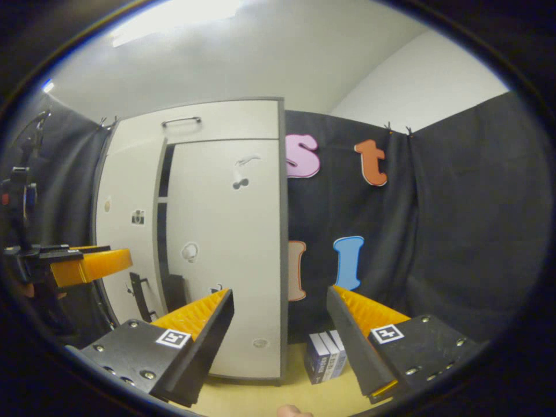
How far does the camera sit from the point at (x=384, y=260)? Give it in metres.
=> 0.683 m.
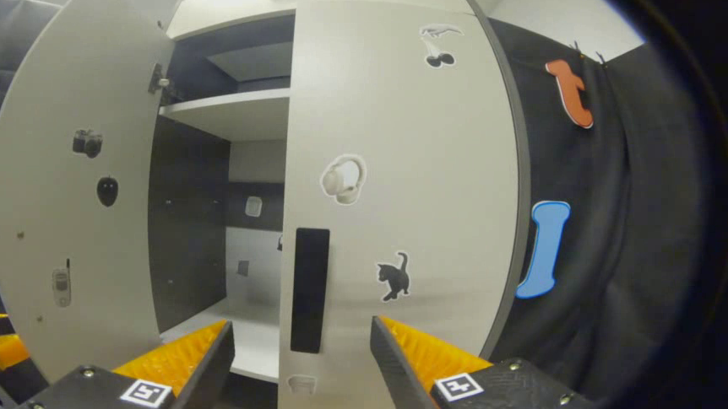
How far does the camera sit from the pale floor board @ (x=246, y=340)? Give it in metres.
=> 0.418 m.
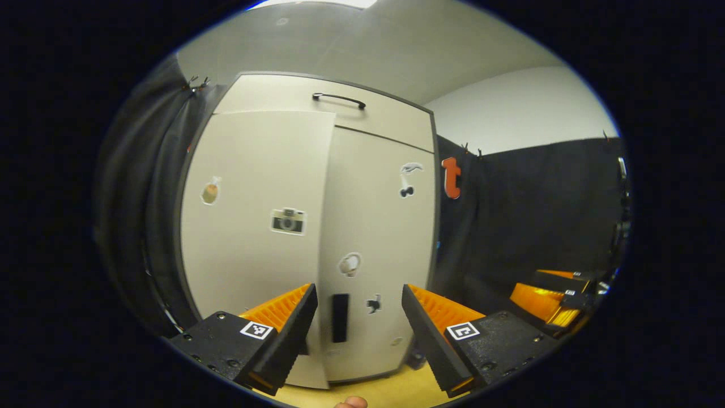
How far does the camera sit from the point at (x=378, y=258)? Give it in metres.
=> 0.312 m.
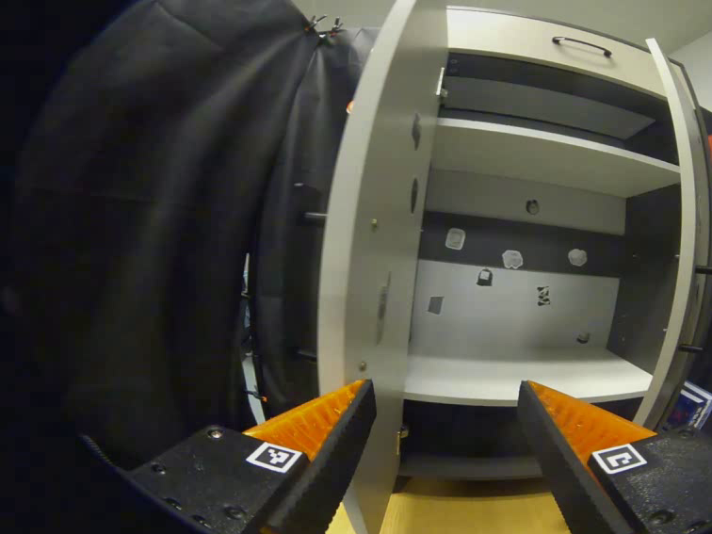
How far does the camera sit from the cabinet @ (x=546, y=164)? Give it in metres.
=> 0.436 m.
